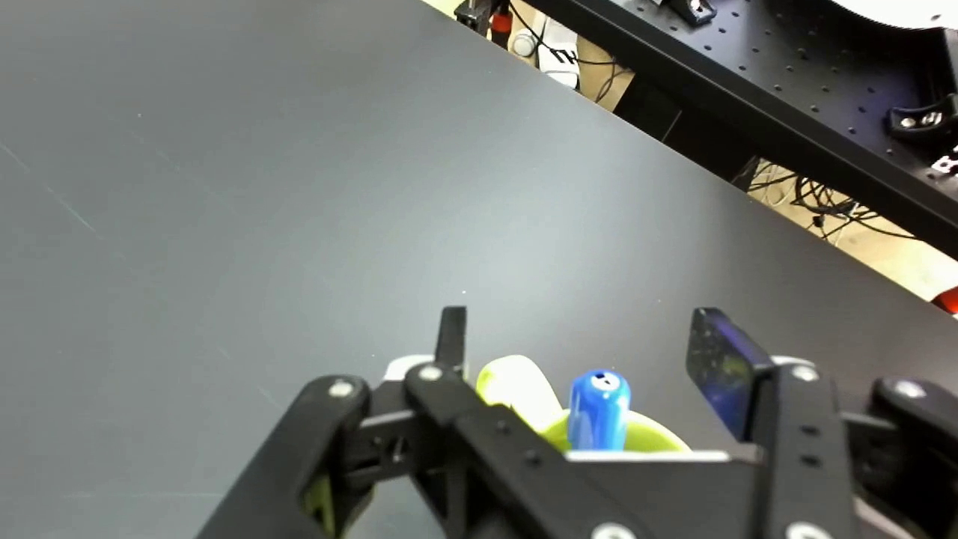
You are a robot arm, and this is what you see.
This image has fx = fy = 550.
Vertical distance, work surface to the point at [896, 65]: 35 millimeters
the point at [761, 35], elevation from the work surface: 36 millimeters
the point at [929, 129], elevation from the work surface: 49 millimeters
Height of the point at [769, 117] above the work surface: 21 millimeters
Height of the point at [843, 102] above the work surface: 34 millimeters
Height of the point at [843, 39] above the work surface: 36 millimeters
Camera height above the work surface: 286 millimeters
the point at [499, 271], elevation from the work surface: 0 millimeters
